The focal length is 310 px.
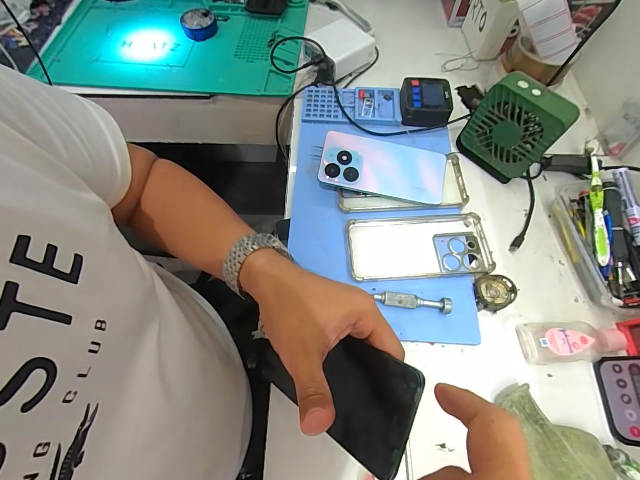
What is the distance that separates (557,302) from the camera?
0.36 m

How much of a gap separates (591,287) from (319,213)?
33.2cm

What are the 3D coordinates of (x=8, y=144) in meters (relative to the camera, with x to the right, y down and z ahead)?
(-0.188, -0.058, 0.186)

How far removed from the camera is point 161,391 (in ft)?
0.86

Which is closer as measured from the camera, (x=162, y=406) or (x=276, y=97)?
(x=162, y=406)

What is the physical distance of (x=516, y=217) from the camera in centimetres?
40.7

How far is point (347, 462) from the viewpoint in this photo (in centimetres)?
29.0

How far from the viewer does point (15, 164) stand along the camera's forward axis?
7.41 inches

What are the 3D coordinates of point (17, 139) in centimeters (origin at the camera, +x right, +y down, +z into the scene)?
(-18.8, -6.2, 19.1)

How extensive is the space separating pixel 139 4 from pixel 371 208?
0.65 meters

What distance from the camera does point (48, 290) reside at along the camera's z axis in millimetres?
183

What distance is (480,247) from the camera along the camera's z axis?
0.38 metres

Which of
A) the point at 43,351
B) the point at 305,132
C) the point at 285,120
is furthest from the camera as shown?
the point at 285,120

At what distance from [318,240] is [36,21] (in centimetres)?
72.8

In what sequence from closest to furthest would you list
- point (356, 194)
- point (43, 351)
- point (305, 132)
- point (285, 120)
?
point (43, 351)
point (356, 194)
point (305, 132)
point (285, 120)

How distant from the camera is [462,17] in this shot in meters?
0.56

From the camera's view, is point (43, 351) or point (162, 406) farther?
point (162, 406)

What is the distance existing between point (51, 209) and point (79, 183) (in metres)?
0.04

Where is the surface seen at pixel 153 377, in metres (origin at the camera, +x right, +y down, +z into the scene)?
(-0.139, 0.115, 0.256)

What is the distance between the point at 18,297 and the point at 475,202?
1.475 ft

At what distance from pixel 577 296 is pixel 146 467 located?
0.47m

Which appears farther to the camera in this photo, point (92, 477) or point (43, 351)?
point (92, 477)

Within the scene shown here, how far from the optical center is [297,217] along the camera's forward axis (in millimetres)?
405
